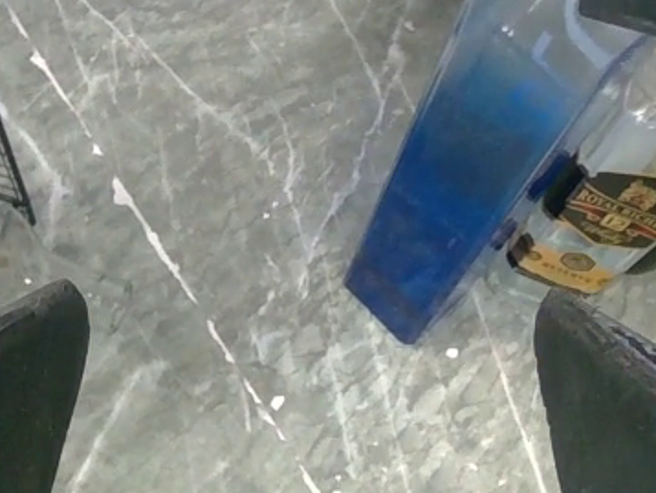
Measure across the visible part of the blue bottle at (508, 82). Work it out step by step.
Real size ≈ 5.7 cm
Opposite edges: (444, 53), (578, 115)
Apparent size = sqrt((578 - 444)^2 + (115 - 53)^2) = 148 px
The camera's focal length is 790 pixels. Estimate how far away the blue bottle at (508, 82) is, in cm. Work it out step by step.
Depth = focal length * real size / apparent size = 790 * 5.7 / 148 = 30.4 cm
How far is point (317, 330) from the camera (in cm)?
47.8
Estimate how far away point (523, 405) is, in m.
0.479
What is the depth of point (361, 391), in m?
0.464
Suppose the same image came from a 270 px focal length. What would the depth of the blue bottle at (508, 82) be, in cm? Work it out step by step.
Depth = focal length * real size / apparent size = 270 * 5.7 / 148 = 10.4 cm
